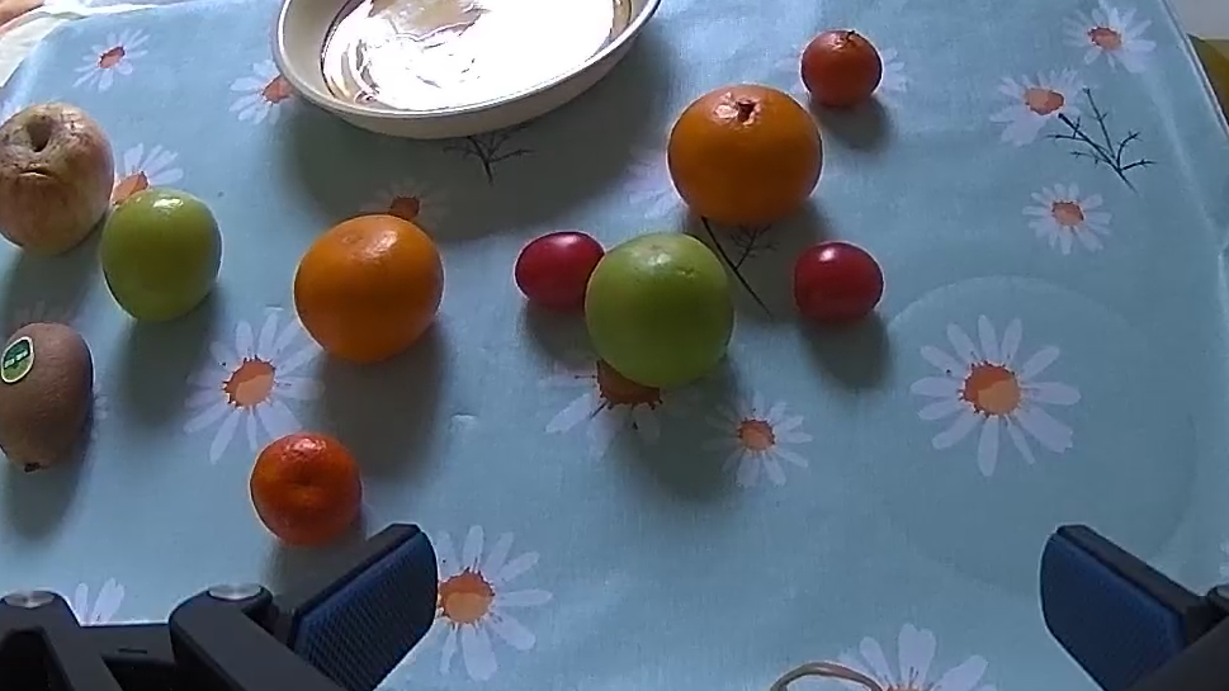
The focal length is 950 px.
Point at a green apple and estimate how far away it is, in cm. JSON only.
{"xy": [660, 306], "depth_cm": 32.0}
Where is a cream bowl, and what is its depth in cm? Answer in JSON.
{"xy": [477, 8], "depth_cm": 46.8}
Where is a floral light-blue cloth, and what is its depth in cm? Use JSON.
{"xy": [1083, 340], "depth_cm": 35.9}
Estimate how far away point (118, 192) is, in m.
0.405
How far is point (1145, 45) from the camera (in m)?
0.459
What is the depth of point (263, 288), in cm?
37.1
